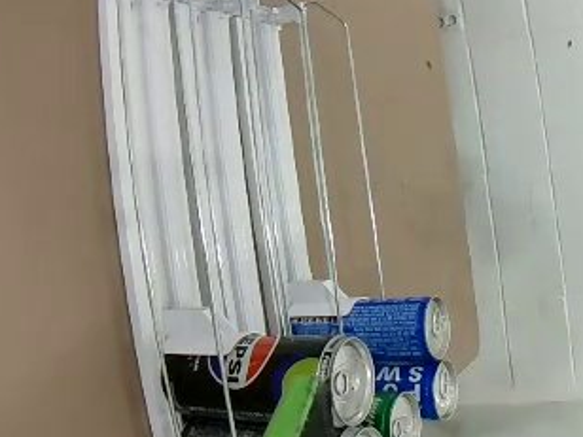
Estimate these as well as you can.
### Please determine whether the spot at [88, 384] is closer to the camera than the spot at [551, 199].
Yes.

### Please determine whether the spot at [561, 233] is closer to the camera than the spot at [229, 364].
No.

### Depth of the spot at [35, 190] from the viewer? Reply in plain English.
In camera coordinates, the spot at [35, 190] has a depth of 39.8 centimeters.

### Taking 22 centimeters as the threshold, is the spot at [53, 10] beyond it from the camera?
Yes.

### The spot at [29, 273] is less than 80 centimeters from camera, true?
Yes.

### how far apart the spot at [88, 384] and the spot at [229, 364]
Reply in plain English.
Going straight from the spot at [88, 384] to the spot at [229, 364] covers 9.2 centimeters.

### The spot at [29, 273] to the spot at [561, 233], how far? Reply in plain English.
From the spot at [29, 273] to the spot at [561, 233] it is 172.5 centimeters.

